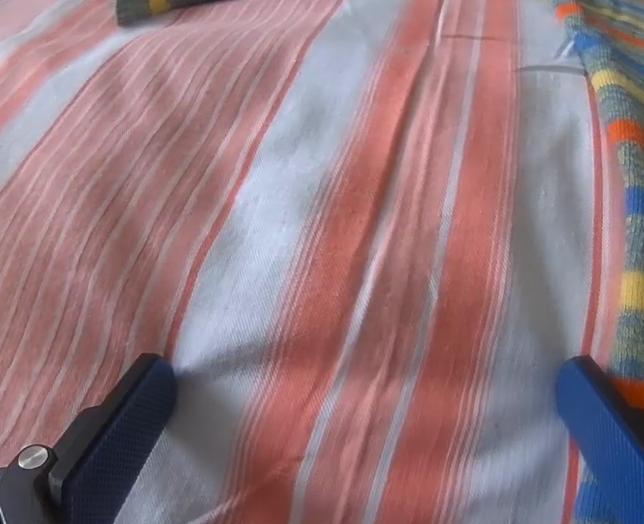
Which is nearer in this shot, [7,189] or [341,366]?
[341,366]

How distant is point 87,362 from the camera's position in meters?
0.102

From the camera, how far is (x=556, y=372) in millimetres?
92

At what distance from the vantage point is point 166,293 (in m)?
0.112

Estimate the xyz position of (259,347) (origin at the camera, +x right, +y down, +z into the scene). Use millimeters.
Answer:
(-15, 20, 103)

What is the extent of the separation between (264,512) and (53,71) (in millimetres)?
195

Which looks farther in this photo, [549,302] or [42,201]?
[42,201]

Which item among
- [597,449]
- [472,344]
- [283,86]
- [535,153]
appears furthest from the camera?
[283,86]

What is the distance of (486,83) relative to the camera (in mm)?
141

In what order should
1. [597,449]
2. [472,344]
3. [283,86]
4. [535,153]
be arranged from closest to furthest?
1. [597,449]
2. [472,344]
3. [535,153]
4. [283,86]

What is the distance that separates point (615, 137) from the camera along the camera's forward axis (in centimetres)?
11.9

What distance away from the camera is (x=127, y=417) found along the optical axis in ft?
0.271

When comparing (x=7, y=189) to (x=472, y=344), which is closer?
(x=472, y=344)

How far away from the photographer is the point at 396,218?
11.6 cm

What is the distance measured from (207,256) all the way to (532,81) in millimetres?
124

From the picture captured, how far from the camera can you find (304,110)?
140 millimetres

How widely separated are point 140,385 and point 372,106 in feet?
0.347

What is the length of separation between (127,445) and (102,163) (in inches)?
3.64

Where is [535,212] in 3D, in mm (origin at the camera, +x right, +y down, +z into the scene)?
(57, -13, 112)

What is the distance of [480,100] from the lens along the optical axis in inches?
5.37

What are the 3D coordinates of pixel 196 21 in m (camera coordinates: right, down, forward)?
(-0.060, -0.108, 0.180)

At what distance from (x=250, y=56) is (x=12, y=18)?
20.9 centimetres

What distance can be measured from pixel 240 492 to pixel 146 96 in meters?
0.134
